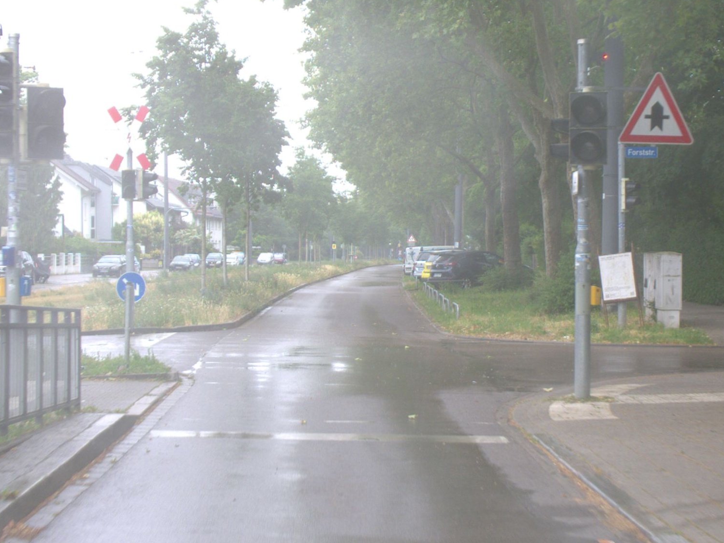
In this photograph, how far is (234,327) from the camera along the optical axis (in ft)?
104

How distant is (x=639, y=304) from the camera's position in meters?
31.5

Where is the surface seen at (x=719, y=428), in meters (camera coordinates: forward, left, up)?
(14.01, -3.01, -1.31)

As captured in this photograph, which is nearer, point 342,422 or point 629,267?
point 342,422

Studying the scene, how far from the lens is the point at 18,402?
11.8m

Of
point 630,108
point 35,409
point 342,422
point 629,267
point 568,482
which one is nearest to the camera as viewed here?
point 568,482

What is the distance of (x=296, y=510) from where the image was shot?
975 cm

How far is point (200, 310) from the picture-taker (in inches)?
1261

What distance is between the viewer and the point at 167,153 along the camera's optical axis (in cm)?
3168

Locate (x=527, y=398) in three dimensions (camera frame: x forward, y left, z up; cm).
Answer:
(1757, -176, -133)

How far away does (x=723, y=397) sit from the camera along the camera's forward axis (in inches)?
674

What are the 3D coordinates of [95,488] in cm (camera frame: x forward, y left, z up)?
(1034, 167, -135)

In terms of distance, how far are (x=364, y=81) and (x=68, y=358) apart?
143 feet

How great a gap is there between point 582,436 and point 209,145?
81.2 ft

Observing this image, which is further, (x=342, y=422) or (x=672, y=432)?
(x=342, y=422)

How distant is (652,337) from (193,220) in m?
8.92

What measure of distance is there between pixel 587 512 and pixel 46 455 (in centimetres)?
361

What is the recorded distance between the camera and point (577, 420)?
1505cm

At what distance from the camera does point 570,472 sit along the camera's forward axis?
1191 centimetres

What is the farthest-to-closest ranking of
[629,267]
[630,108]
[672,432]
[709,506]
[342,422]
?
1. [629,267]
2. [630,108]
3. [342,422]
4. [672,432]
5. [709,506]

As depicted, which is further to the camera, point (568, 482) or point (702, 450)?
point (702, 450)

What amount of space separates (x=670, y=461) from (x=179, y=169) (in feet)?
68.3

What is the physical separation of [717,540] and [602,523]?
85 centimetres
